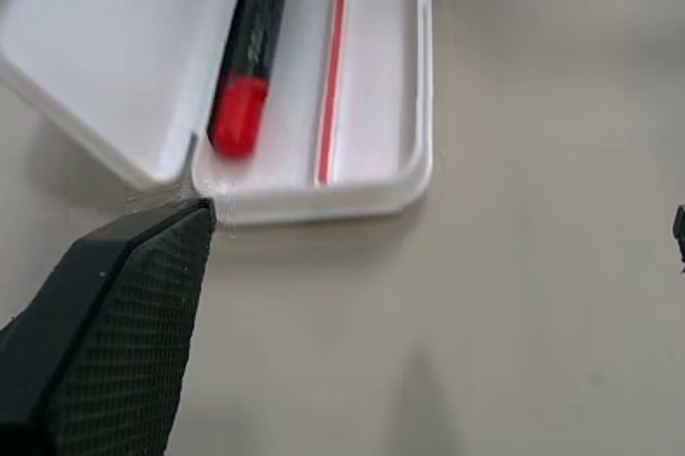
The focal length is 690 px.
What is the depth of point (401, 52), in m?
0.268
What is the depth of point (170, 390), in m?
0.084
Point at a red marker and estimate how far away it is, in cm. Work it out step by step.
Location: (250, 58)
Endpoints: (229, 46), (275, 54)
Span in pixels = √((275 − 229)² + (54 − 46)²) = 47 px
Physical span ≈ 1.7 cm
Distance = focal length × physical span ÷ span in pixels = 690 × 1.7 ÷ 47 = 25.0 cm
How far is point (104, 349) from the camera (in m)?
0.067
